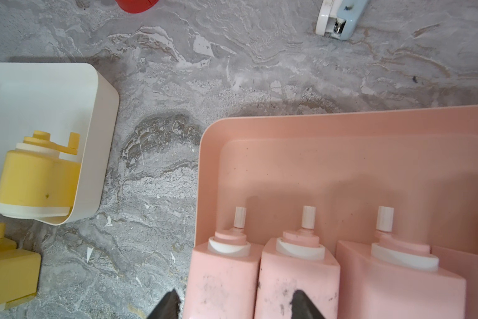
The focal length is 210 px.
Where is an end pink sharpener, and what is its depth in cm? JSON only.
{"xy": [224, 263], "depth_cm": 15.2}
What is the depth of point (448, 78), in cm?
19.7
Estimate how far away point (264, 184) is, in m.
0.23
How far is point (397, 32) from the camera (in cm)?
21.1
